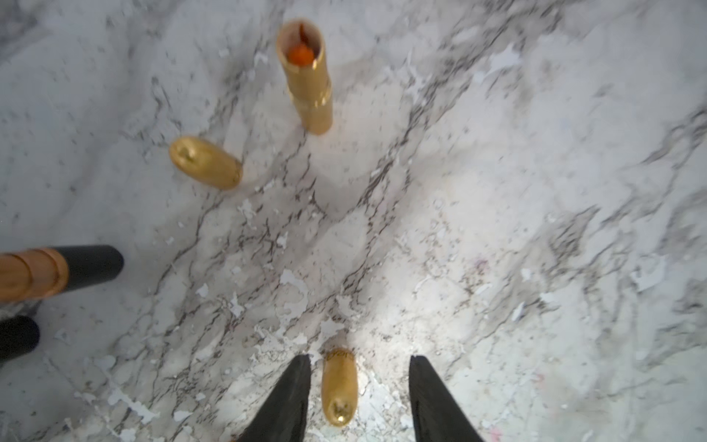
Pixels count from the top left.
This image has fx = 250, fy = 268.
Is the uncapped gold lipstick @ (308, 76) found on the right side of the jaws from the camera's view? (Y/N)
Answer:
N
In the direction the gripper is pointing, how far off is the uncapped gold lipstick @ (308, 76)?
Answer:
Roughly 3.9 centimetres
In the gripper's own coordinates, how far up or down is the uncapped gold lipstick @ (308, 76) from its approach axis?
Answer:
9.3 centimetres up
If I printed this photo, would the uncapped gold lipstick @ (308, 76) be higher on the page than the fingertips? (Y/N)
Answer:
Y
